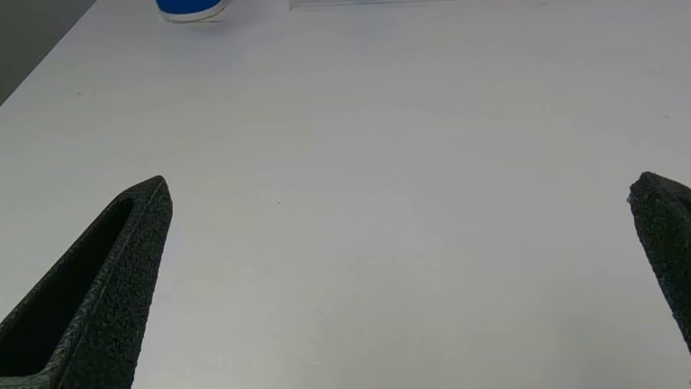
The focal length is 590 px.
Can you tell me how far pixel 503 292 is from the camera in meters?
0.267

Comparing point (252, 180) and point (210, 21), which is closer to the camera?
point (252, 180)

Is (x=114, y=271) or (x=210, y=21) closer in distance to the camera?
(x=114, y=271)

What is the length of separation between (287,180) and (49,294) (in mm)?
255

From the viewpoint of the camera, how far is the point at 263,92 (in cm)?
42.3

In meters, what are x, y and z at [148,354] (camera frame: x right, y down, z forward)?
(-0.086, 0.070, 0.256)

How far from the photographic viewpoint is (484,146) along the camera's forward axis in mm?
353

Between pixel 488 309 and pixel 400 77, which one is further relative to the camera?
pixel 400 77

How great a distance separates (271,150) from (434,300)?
0.152 m

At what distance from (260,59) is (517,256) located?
272 millimetres

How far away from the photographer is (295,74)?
439 mm

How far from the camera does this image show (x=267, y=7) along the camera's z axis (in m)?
0.543

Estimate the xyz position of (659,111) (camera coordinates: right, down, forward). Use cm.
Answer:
(20.2, -5.3, 37.0)

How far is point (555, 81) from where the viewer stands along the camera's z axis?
409mm

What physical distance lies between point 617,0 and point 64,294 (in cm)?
53.6

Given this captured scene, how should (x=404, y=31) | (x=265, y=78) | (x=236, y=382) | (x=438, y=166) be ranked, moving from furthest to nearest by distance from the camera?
(x=404, y=31), (x=265, y=78), (x=438, y=166), (x=236, y=382)

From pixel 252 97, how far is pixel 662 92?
0.925 feet

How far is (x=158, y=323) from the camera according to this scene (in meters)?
0.269

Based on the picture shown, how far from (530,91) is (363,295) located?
210 millimetres

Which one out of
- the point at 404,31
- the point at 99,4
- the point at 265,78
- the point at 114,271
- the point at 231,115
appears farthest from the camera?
the point at 99,4

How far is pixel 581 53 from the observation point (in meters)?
0.437

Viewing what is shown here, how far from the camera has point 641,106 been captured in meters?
0.377

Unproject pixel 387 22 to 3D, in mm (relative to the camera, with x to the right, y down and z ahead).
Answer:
(36, -146, 500)
